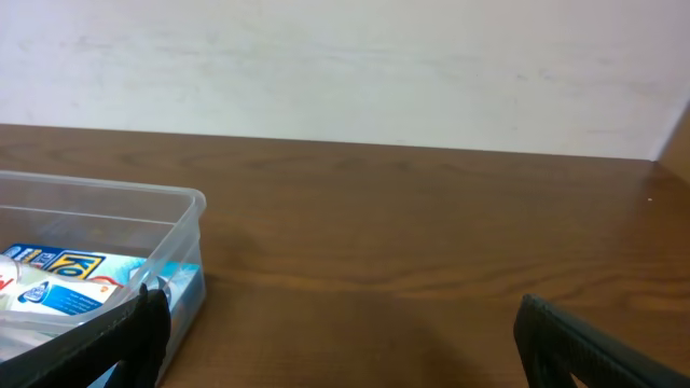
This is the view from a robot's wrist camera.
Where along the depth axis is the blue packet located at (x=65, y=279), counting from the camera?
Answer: Approximately 9.8 in.
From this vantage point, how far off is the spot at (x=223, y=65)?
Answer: Approximately 21.7 in.
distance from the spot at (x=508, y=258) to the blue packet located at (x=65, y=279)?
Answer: Approximately 15.6 in.
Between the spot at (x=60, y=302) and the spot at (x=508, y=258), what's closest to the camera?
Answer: The spot at (x=60, y=302).
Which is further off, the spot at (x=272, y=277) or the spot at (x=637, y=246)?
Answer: The spot at (x=637, y=246).
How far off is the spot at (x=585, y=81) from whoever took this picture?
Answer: Approximately 22.0 in.
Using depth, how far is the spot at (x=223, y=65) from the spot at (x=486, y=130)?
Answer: Approximately 17.7 in.
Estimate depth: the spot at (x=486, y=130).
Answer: Approximately 23.7 in.
